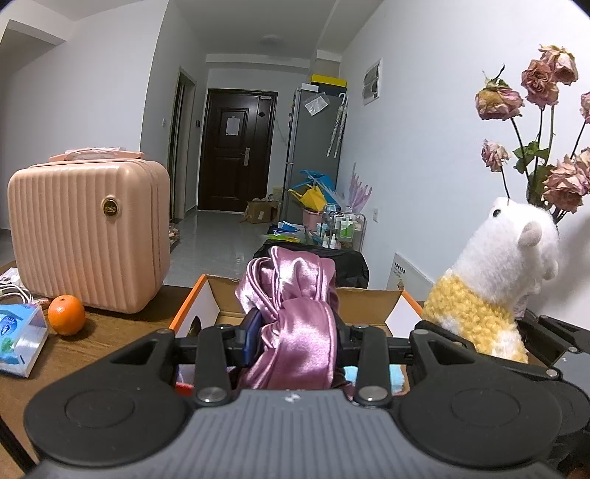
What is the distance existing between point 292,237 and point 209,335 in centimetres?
258.7

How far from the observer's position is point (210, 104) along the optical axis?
160.37 inches

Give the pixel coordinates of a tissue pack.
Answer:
(20, 340)

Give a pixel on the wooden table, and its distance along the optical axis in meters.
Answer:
[122,327], 0.345 meters

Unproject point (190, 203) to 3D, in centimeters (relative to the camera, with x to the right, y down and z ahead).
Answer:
(-169.5, -70.7, 430.9)

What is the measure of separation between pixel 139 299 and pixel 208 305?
10.8 cm

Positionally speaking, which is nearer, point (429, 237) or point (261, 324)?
point (261, 324)

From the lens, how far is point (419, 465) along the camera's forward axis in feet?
0.113

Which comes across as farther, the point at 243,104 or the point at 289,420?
the point at 243,104

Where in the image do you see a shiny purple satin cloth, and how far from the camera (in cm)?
(291, 316), 11.8 cm

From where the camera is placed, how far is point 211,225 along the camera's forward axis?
147.89 inches

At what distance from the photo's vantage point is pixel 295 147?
2.772m

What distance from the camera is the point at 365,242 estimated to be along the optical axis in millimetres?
1957

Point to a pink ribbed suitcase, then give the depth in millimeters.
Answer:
(88, 231), 315 millimeters

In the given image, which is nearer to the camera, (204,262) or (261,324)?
(261,324)

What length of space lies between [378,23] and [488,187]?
1.923m

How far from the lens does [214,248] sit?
115.31 inches

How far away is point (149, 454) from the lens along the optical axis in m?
0.035

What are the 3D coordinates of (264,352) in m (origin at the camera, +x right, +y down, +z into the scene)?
(-0.012, 0.044, 0.109)

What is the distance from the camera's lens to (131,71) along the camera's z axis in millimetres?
1909

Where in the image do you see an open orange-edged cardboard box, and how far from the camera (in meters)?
(192,306), 0.332 meters

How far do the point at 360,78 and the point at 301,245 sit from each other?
6.366 feet
